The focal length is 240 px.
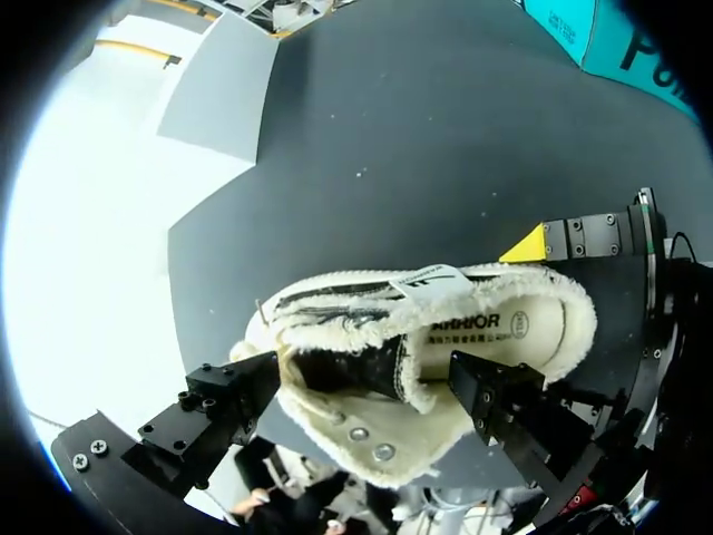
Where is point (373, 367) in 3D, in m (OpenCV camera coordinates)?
(0.005, 0.047, 0.112)

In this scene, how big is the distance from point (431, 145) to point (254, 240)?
0.211 m

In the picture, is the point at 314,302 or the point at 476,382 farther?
the point at 314,302

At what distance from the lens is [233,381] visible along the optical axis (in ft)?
0.224

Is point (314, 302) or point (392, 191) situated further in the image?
point (392, 191)

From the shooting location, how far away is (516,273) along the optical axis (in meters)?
0.103

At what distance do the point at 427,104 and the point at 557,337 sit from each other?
20.3cm

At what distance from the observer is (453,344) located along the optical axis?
0.460 feet

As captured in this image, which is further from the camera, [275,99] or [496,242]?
[275,99]

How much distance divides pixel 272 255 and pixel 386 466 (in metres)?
0.218

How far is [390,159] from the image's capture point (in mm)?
176

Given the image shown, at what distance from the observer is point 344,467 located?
0.086 m

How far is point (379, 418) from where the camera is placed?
11.4 cm

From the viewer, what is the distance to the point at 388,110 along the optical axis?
0.174 meters

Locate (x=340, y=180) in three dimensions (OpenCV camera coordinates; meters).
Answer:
(-0.021, -0.084, 0.198)

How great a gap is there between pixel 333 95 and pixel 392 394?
27.2cm

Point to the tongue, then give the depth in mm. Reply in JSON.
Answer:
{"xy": [373, 370], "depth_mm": 112}

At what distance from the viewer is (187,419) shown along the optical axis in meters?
0.046
